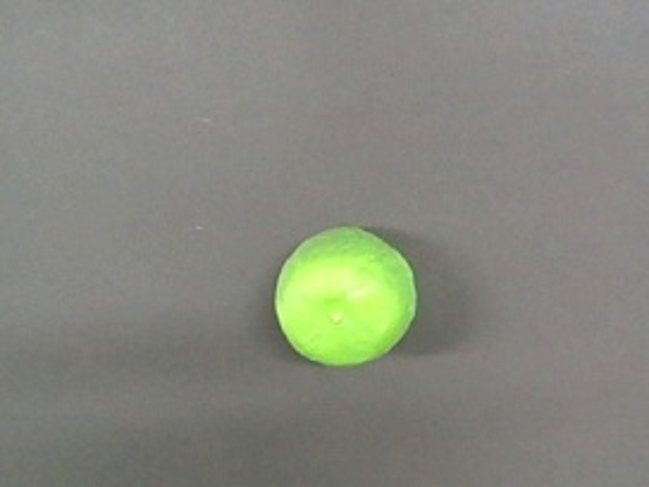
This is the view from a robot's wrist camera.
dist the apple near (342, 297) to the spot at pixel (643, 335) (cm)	18.8
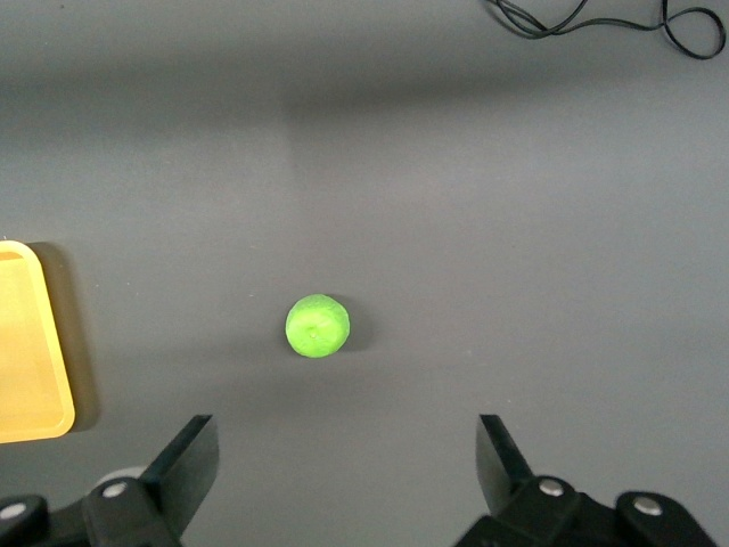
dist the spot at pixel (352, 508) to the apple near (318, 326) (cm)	29.5
